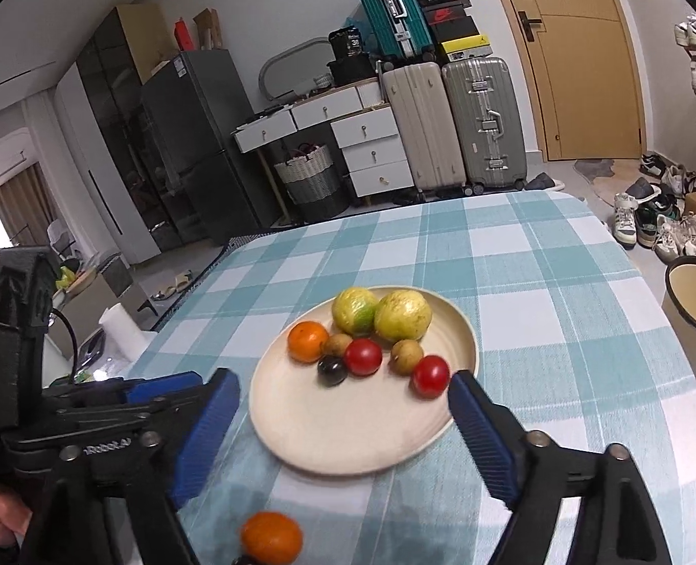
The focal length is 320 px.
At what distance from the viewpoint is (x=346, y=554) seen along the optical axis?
0.142 m

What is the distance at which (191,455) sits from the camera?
69 millimetres

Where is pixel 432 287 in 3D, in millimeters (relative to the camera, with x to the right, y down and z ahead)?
(93, 6, 340)

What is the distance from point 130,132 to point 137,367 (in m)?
2.547

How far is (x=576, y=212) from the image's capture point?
0.362m

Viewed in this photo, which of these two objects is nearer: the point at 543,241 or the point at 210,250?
the point at 543,241

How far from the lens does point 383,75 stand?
135.0cm

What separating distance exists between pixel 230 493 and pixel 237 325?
24.3 cm

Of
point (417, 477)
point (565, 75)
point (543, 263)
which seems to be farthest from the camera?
point (565, 75)

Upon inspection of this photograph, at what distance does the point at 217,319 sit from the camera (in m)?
0.440

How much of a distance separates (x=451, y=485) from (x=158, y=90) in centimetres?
246.2

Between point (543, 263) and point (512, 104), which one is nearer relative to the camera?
point (543, 263)

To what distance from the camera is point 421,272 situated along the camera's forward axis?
14.53 inches

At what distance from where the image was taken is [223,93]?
68.68 inches

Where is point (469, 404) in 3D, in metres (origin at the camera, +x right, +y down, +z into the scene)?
(0.041, 0.040, 0.094)

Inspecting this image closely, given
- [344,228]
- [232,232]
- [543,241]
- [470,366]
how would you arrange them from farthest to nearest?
[232,232] → [344,228] → [543,241] → [470,366]

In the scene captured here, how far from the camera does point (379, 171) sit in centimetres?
168.1

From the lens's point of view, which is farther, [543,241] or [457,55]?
[457,55]

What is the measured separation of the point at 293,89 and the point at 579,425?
225.4cm

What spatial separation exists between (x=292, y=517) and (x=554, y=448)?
0.619ft

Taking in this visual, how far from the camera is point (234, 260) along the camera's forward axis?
614 mm

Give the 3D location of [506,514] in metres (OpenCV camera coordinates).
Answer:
(0.096, 0.138, 0.132)

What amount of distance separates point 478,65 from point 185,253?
103.31 inches
